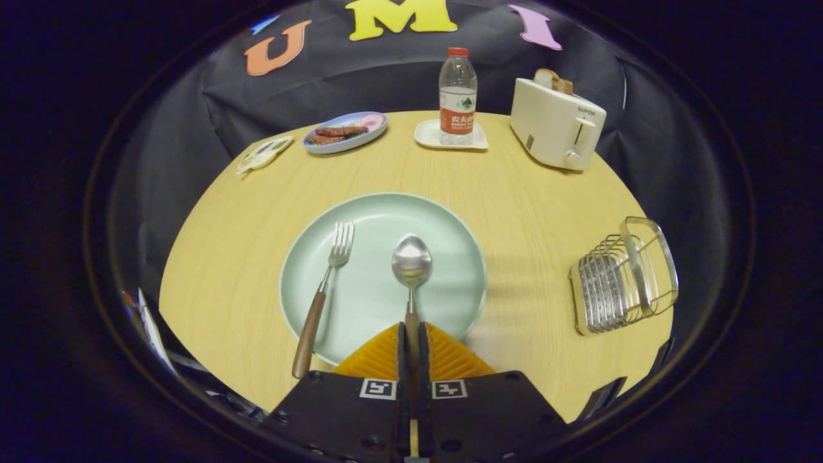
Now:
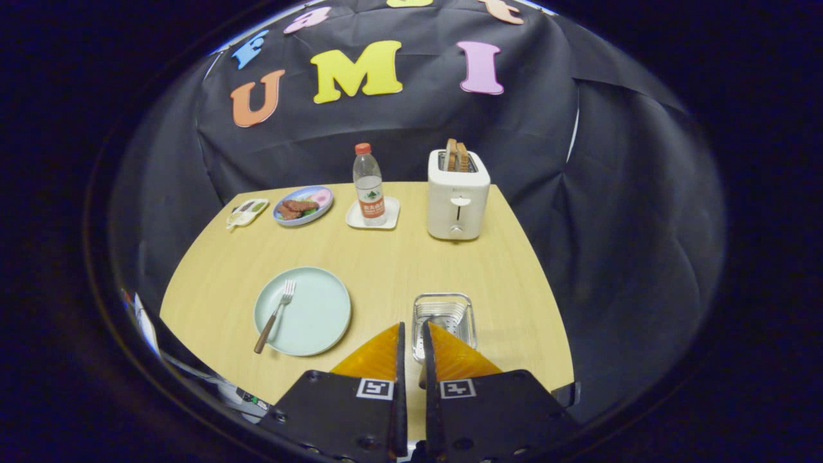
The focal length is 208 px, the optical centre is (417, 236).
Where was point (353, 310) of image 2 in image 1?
[474, 259]
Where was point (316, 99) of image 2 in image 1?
[353, 36]
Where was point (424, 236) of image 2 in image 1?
[528, 162]
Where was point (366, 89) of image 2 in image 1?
[415, 26]
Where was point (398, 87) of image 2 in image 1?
[453, 27]
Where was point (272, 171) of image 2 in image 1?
[296, 112]
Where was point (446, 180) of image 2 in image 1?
[566, 97]
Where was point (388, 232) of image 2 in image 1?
[479, 154]
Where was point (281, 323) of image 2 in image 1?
[335, 301]
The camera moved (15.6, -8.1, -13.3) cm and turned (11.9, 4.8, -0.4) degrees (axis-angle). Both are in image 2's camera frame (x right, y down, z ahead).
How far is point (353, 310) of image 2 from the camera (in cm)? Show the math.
In image 1: (474, 259)
Lens distortion: too large to triangulate
Depth by eye ≈ 33.8 cm
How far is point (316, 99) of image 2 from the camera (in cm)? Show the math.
In image 1: (353, 36)
Lens distortion: too large to triangulate
Depth by eye ≈ 54.8 cm
